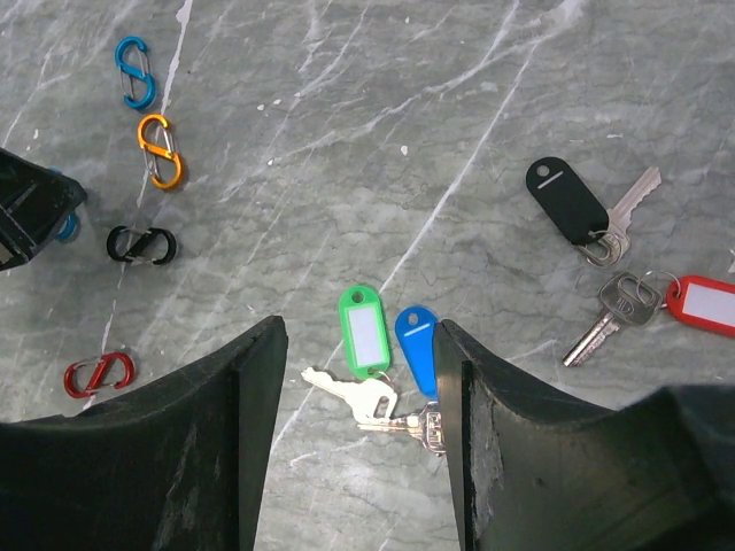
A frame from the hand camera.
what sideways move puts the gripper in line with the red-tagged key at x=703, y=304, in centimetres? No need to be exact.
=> Right 15cm
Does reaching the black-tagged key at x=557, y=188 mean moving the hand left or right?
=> Right
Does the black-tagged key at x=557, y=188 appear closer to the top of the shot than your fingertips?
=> Yes
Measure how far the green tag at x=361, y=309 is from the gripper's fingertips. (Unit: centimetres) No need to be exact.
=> 9cm
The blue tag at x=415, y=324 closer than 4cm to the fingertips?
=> No
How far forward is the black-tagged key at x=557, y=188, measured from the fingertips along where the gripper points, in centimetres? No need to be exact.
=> 9cm
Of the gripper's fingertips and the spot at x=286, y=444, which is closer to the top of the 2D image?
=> The gripper's fingertips
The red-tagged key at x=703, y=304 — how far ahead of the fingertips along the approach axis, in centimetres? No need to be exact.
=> 3cm
